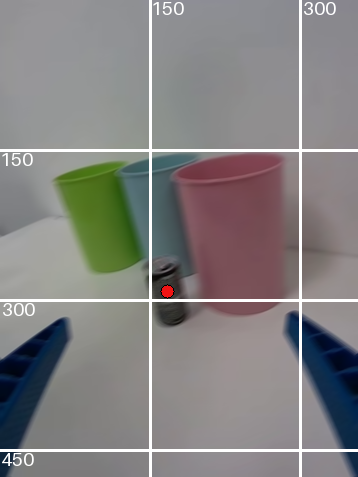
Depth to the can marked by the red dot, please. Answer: 0.439 metres
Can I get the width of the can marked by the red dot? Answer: 0.050 metres
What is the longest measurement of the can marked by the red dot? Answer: 0.113 metres
